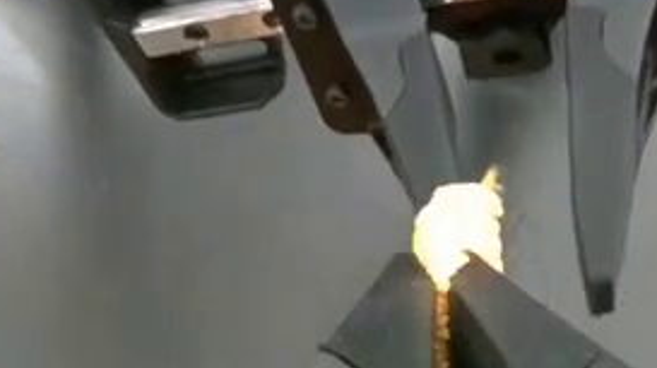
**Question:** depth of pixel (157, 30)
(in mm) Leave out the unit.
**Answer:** 188

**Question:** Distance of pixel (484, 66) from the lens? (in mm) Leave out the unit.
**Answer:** 194

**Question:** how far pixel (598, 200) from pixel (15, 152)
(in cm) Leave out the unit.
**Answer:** 33.0

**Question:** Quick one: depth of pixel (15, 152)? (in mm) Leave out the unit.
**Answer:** 398

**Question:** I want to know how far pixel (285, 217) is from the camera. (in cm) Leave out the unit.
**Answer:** 36.7

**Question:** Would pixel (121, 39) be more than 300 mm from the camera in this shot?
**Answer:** no

